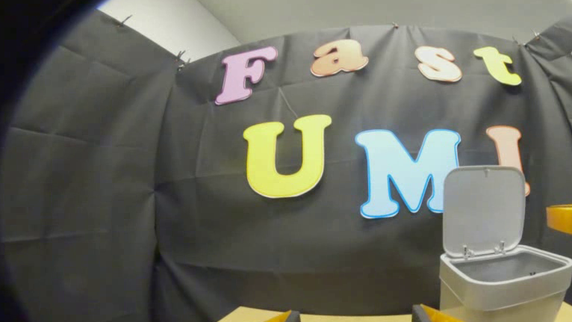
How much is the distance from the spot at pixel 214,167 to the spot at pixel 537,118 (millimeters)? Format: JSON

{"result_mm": 1556}

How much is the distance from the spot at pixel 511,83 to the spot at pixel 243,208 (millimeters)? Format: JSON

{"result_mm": 1450}

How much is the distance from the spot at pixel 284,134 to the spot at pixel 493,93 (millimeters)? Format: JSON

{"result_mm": 989}

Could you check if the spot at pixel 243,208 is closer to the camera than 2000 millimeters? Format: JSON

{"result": true}

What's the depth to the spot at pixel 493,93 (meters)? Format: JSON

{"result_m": 0.768}

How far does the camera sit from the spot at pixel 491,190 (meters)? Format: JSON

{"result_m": 0.392}

